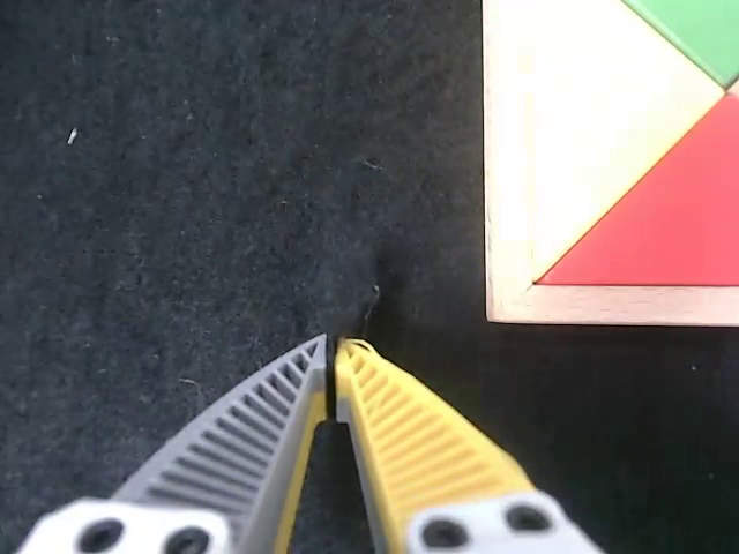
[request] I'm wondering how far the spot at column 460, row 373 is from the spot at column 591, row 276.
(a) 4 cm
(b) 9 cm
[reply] a
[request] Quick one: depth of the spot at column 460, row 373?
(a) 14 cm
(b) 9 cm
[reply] a
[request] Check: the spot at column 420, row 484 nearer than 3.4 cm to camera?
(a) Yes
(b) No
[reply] b
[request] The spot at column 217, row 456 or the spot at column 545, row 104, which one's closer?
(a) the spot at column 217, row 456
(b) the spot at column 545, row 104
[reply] a
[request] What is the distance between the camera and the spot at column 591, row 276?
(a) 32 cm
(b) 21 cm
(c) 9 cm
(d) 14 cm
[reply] d
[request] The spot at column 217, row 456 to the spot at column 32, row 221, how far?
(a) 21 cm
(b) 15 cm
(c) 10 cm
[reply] c
